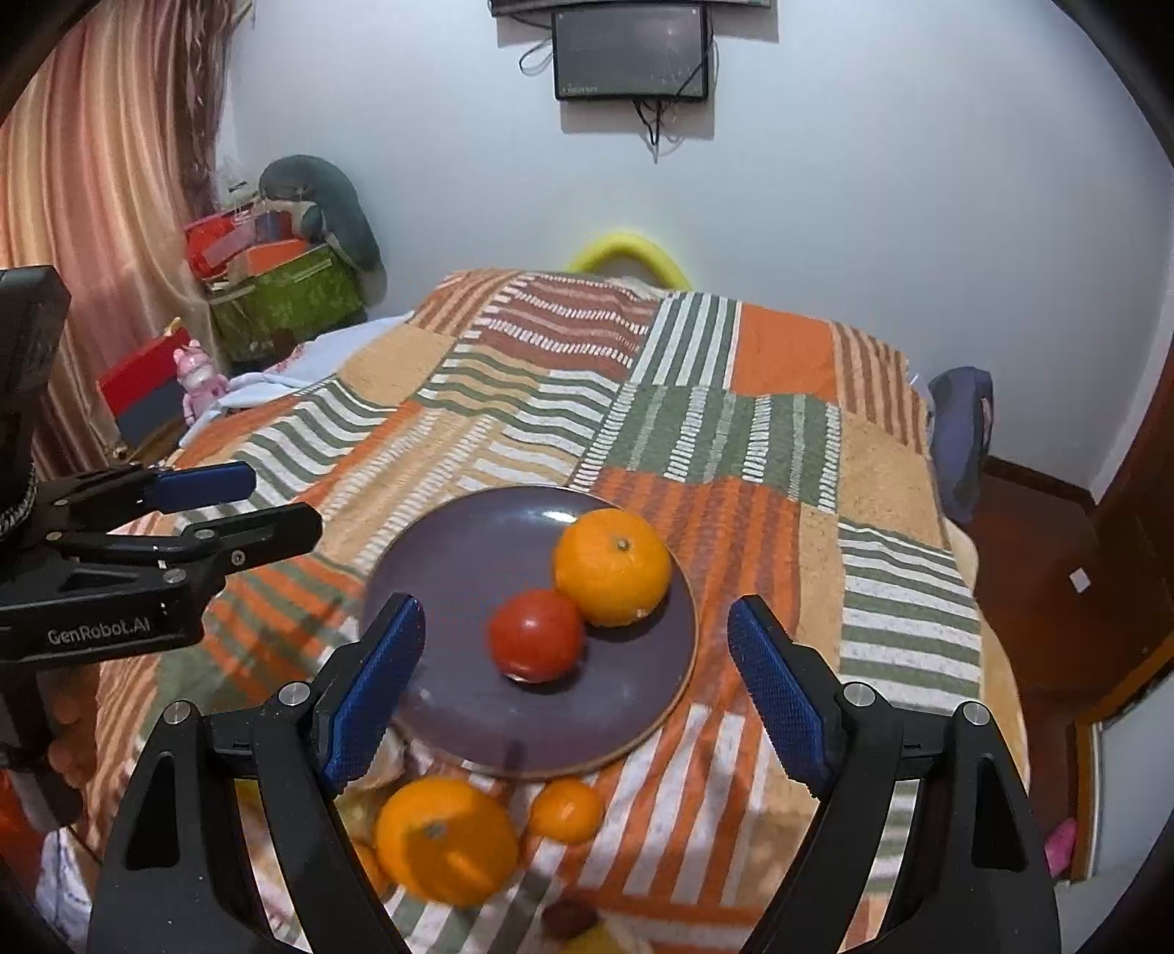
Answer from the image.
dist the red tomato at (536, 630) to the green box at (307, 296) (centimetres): 151.9
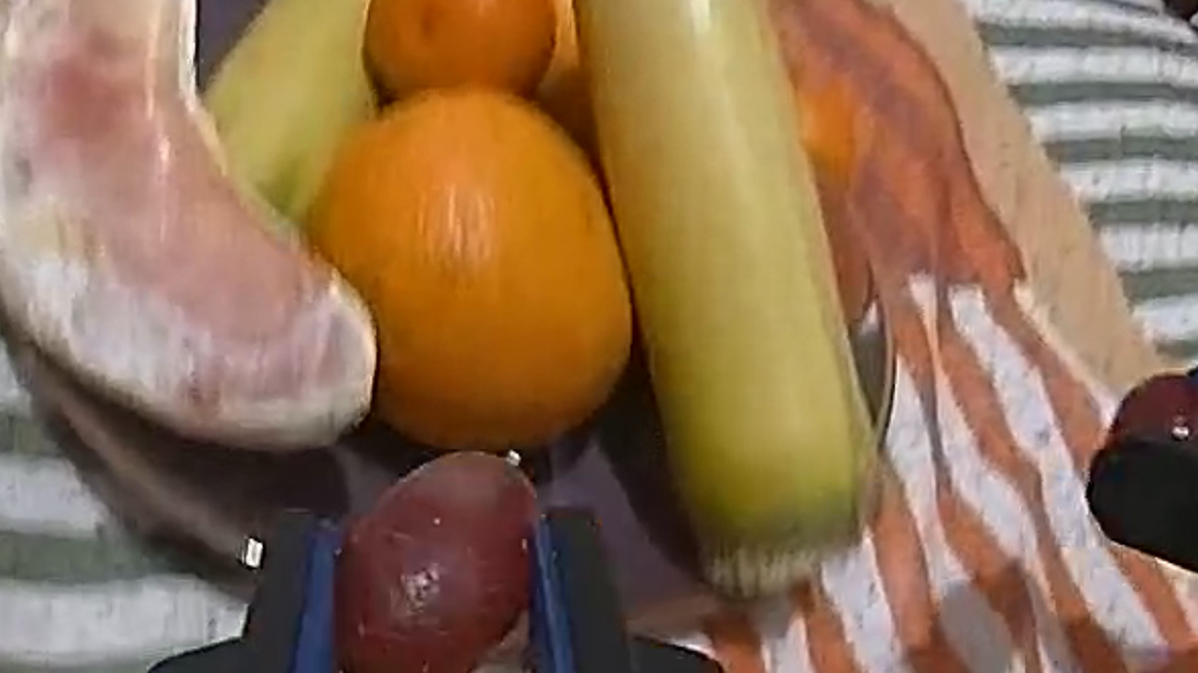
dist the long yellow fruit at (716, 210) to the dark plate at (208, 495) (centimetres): 9.6
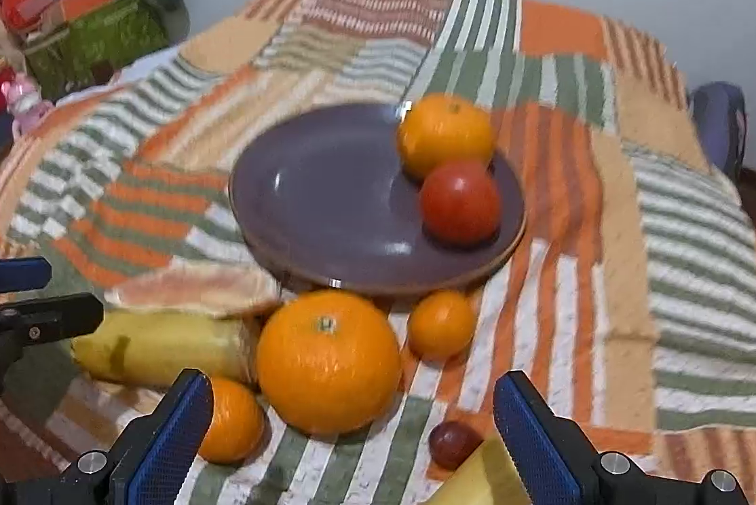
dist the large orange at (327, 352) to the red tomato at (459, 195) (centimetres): 11.6
